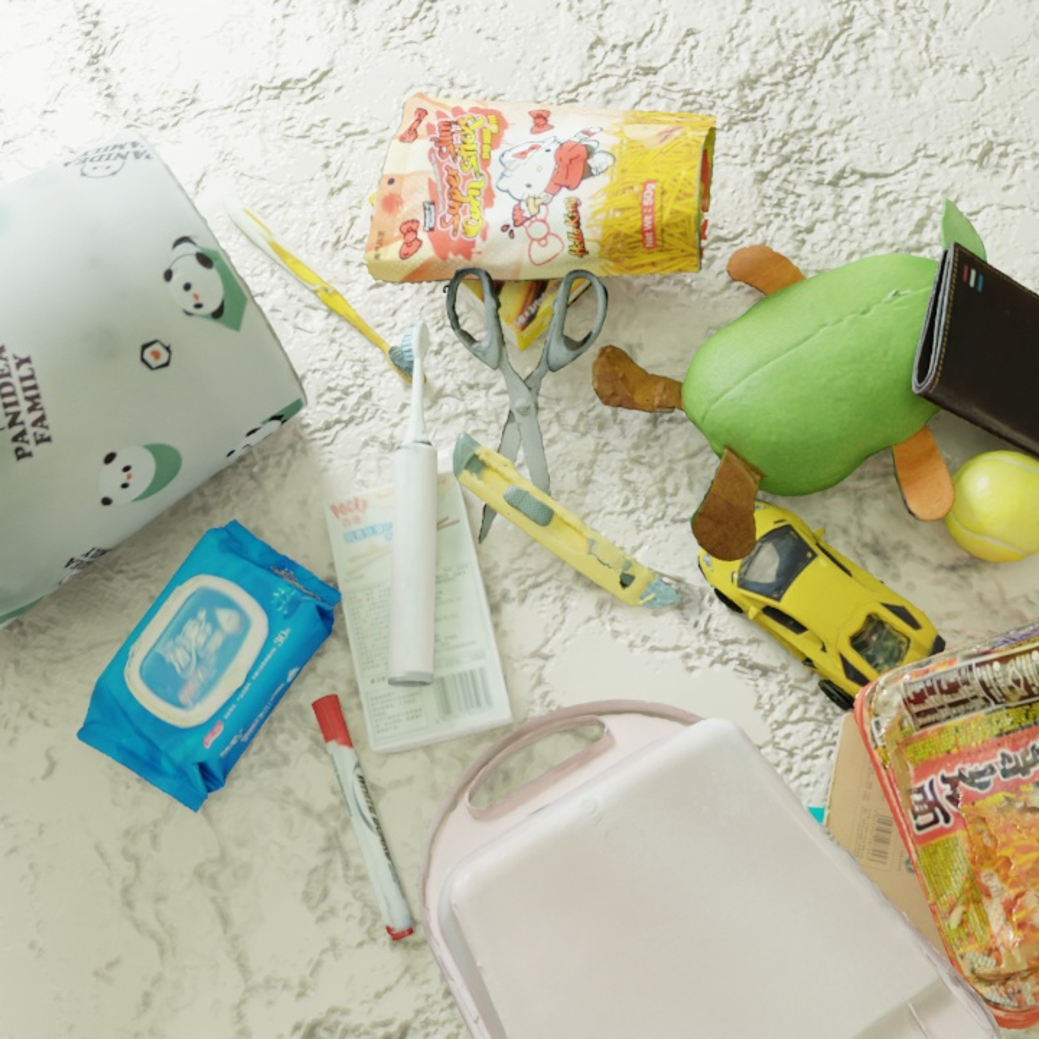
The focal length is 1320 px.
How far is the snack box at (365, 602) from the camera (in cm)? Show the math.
Opposite edges: (388, 486), (442, 741)
Real span across the view: about 15.5 cm
Span in pixels = sqrt((442 - 388)^2 + (741 - 486)^2) = 261 px
Distance from the camera = focal length * real span / span in pixels = 1320 * 15.5 / 261 = 78.4 cm
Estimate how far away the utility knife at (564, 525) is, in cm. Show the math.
Opposite edges: (455, 441), (672, 606)
Real span across the view: about 16.3 cm
Span in pixels = sqrt((672 - 455)^2 + (606 - 441)^2) = 273 px
Distance from the camera = focal length * real span / span in pixels = 1320 * 16.3 / 273 = 78.8 cm
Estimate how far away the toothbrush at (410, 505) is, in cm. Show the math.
Opposite edges: (412, 329), (412, 686)
Real span across the view: about 20.9 cm
Span in pixels = 686 - 329 = 357 px
Distance from the camera = focal length * real span / span in pixels = 1320 * 20.9 / 357 = 77.3 cm
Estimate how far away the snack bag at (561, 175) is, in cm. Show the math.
Opposite edges: (377, 186), (708, 210)
Real span across the view: about 20.3 cm
Span in pixels = sqrt((708 - 377)^2 + (210 - 186)^2) = 332 px
Distance from the camera = focal length * real span / span in pixels = 1320 * 20.3 / 332 = 80.7 cm
